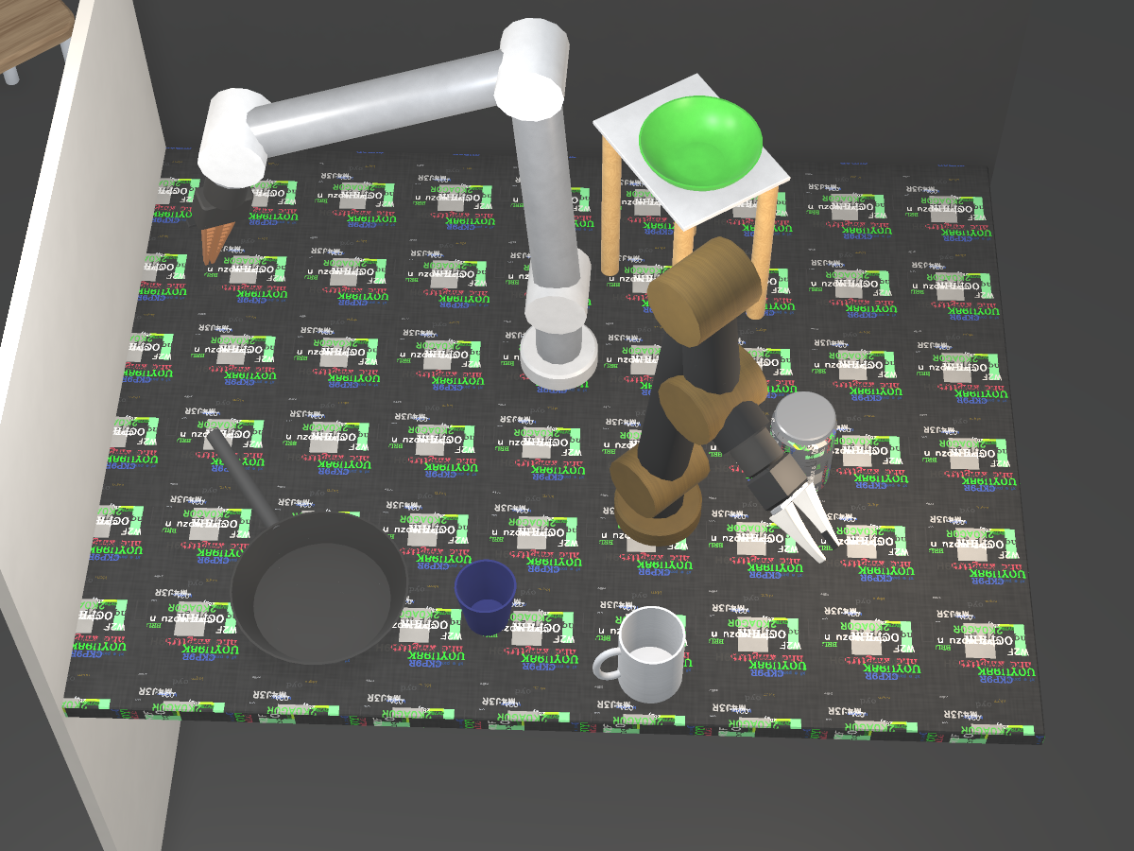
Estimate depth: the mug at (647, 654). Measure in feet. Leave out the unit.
9.6
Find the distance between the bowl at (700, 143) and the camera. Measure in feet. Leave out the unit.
9.9
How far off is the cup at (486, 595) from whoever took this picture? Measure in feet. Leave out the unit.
9.7
